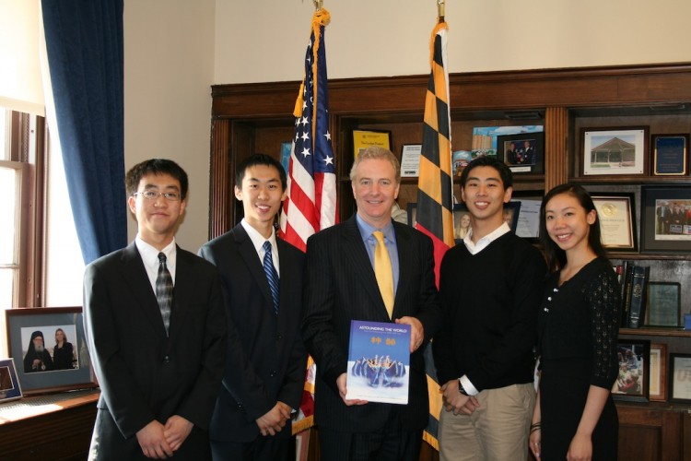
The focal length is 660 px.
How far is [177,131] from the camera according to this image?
3668mm

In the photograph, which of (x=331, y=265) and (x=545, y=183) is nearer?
(x=331, y=265)

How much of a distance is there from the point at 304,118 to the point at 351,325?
1.54 metres

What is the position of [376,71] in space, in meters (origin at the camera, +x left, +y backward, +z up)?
(-0.18, -3.82, 0.92)

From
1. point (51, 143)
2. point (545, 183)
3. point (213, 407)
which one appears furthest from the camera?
point (545, 183)

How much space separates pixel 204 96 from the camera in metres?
3.96

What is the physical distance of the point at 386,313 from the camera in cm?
215

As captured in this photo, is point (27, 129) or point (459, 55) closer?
point (27, 129)

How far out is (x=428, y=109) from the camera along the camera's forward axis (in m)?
3.23

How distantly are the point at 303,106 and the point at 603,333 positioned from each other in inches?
72.8

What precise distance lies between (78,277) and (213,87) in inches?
62.4

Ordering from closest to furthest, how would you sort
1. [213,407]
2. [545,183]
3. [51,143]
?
[213,407] < [51,143] < [545,183]

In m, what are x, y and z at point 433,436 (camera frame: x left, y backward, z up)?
(-0.37, -2.80, -0.88)

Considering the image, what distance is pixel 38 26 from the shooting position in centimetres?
272

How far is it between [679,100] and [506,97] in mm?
846

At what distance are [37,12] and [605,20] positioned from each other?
2767 millimetres

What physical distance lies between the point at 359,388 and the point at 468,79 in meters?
2.16

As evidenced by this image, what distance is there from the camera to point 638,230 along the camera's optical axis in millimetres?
3574

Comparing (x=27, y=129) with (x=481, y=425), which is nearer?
(x=481, y=425)

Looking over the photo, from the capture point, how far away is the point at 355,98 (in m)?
3.78

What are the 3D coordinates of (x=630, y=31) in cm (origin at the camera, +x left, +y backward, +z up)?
(-150, -345, 104)

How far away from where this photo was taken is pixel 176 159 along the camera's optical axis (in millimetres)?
3652

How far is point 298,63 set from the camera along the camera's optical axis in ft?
13.0
